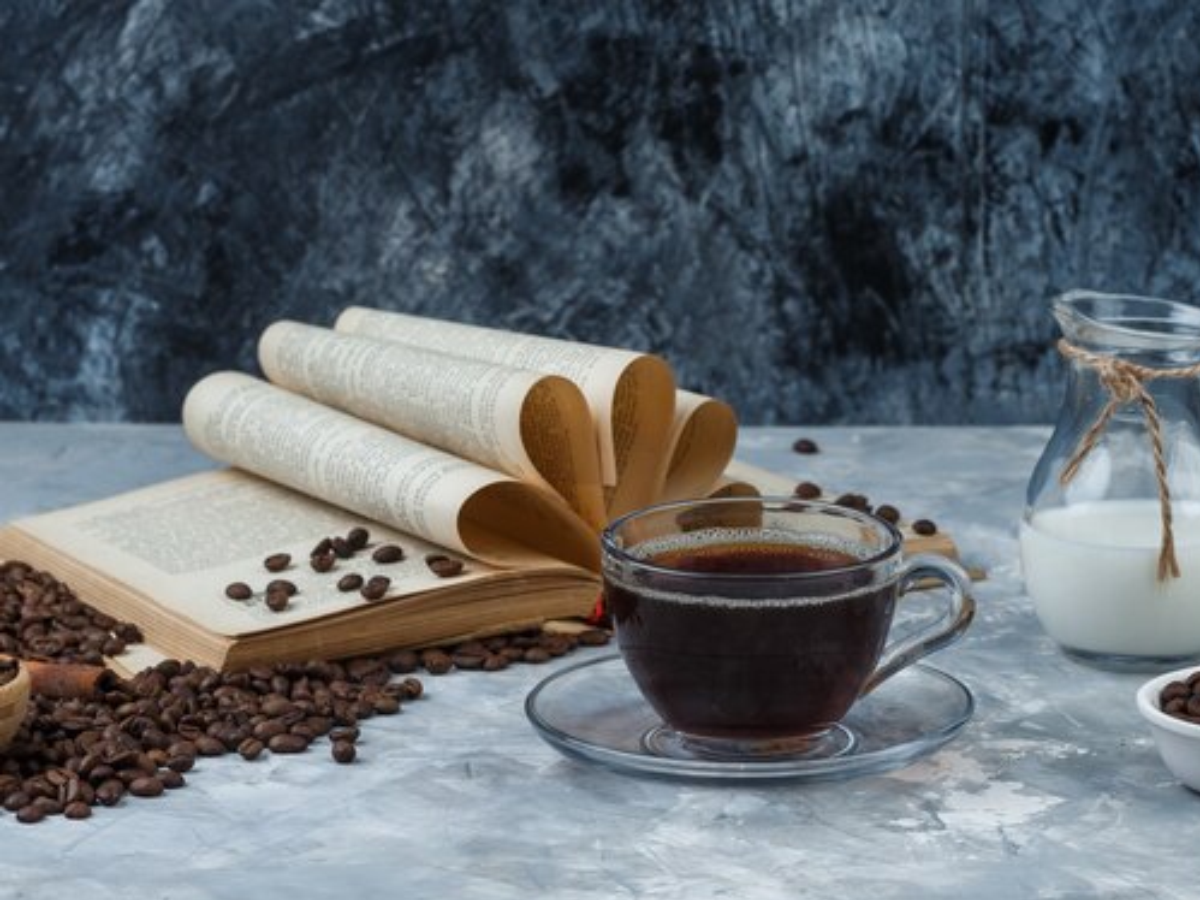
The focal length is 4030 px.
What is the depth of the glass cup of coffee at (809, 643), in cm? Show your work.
Opposite edges: (607, 610), (975, 610)
Real size ≈ 11.5 cm
Apparent size = 975 - 607 = 368 px
Distance from the camera = focal length · real size / apparent size = 4030 · 11.5 / 368 = 125.9 cm
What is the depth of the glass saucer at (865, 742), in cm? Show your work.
Opposite edges: (523, 703), (973, 717)
Real size ≈ 14.4 cm
Apparent size = √((973 - 523)² + (717 - 703)²) = 450 px
Distance from the camera = focal length · real size / apparent size = 4030 · 14.4 / 450 = 129.0 cm
